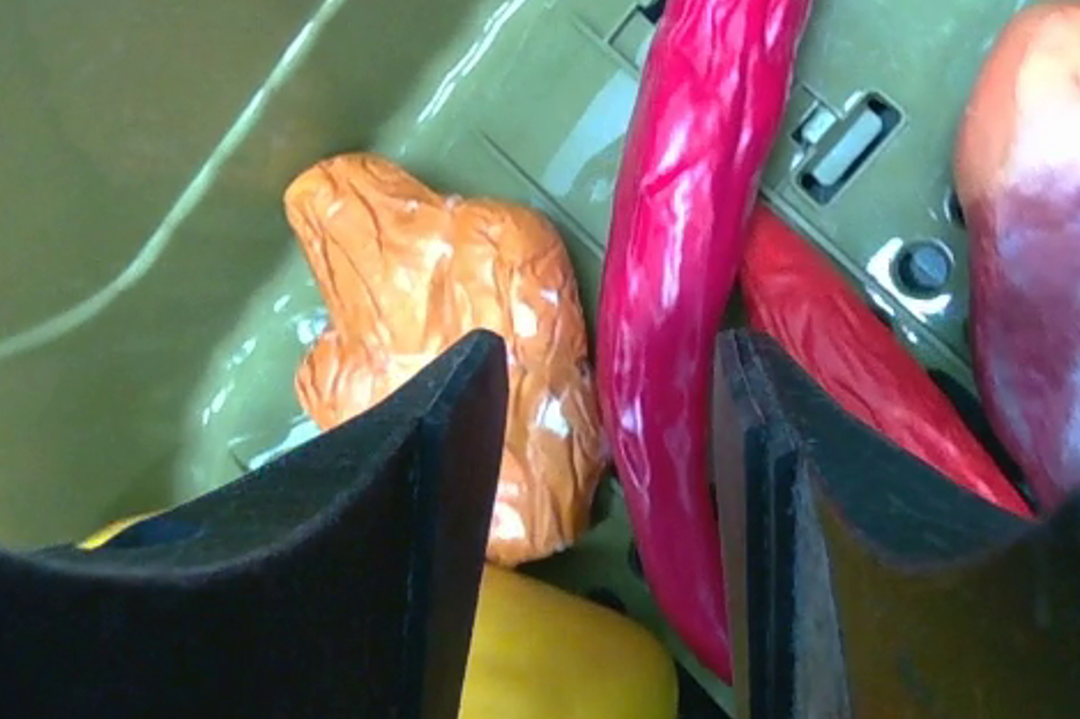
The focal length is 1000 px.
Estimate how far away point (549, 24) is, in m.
0.21
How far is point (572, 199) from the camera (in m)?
0.20
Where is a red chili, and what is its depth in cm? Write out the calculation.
Pixel: (807, 307)
Opposite edges: (744, 252), (1026, 503)
Size in pixels = √((1026 - 744)² + (503 - 252)²) = 378 px
Physical size ≈ 6.4 cm
Depth = focal length · physical size / size in pixels = 1000 · 6.4 / 378 = 16.9 cm
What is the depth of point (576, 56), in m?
0.20
